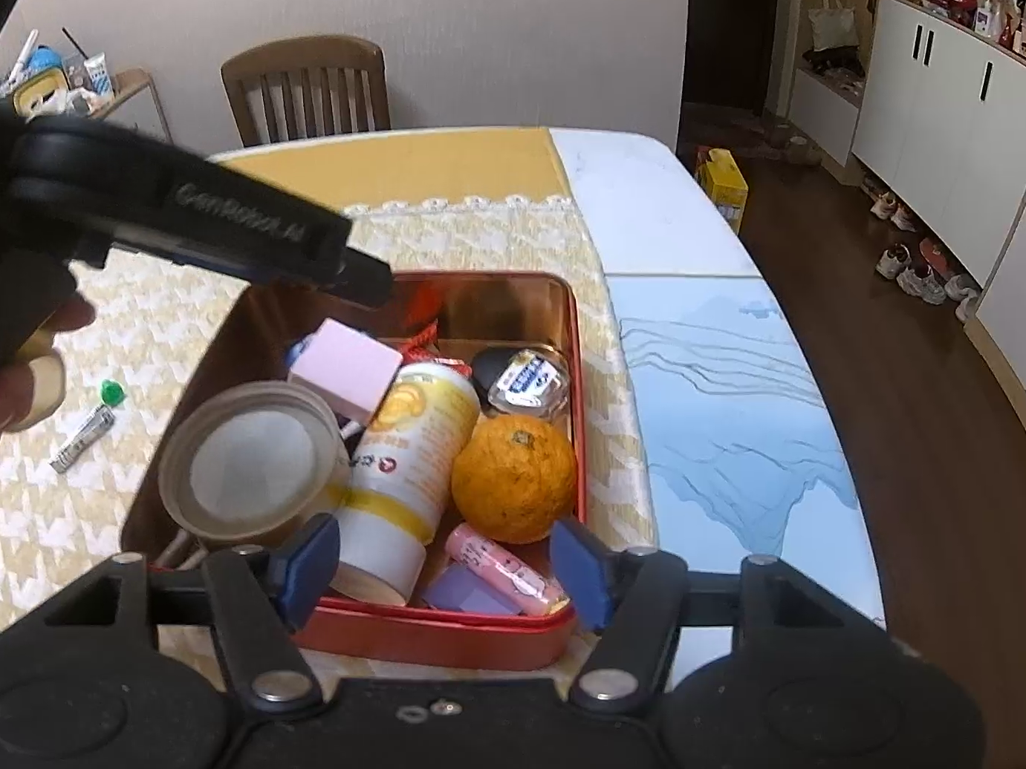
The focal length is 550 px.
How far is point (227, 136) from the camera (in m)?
1.207
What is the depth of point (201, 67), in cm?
106.0
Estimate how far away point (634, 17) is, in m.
0.968
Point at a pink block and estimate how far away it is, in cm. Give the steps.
Pixel: (341, 364)
Endpoints: (305, 349), (386, 391)
Size in pixels = sqrt((386 - 305)**2 + (391 - 349)**2) = 91 px
Real size ~ 4.3 cm
Distance from the camera = focal length * real size / size in pixels = 550 * 4.3 / 91 = 26.0 cm
